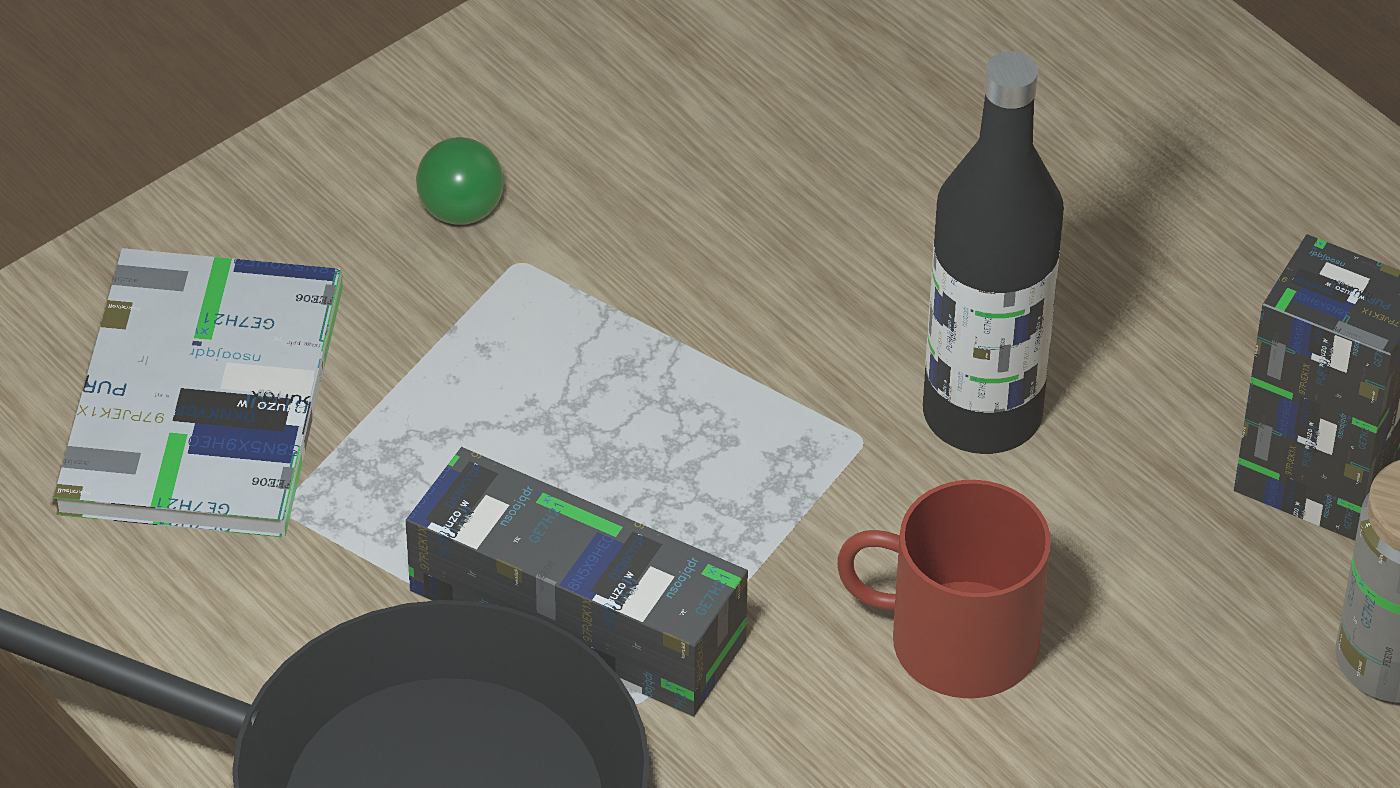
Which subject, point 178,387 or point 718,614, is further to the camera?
point 178,387

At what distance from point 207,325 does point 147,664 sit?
257 millimetres

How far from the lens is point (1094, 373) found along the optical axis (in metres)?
2.853

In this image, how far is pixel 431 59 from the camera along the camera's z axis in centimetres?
303.1

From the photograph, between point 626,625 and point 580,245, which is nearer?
point 626,625

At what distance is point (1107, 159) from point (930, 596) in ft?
1.523

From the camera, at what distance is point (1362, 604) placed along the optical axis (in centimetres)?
263.3

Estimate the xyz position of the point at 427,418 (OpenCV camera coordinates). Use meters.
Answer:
(-0.171, 0.015, 2.823)

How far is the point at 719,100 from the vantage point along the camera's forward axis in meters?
3.008

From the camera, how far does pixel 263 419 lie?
9.183 feet

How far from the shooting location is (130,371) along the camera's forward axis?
282.4 cm

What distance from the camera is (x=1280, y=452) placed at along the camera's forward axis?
2742 mm

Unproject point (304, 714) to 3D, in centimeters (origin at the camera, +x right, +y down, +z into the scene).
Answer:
(-23.3, 18.9, 265.1)

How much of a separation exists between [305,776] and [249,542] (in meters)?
0.184

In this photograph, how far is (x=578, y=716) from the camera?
2658 millimetres

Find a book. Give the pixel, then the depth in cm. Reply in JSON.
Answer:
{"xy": [200, 393], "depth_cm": 281.3}

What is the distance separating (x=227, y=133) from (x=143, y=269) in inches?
42.82
